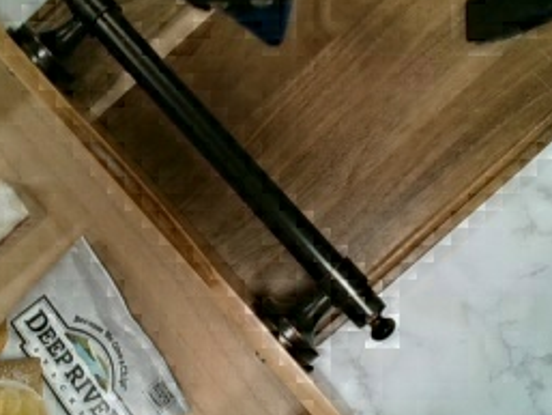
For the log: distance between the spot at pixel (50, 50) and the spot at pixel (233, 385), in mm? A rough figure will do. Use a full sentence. The spot at pixel (50, 50) and the spot at pixel (233, 385) sit about 240 mm from each other.
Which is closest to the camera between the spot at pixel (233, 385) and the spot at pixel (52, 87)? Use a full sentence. Of the spot at pixel (233, 385) and the spot at pixel (52, 87), the lower depth value goes to the spot at pixel (52, 87).
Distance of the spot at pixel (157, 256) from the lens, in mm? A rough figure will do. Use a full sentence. The distance between the lens and the spot at pixel (157, 256) is 440 mm.
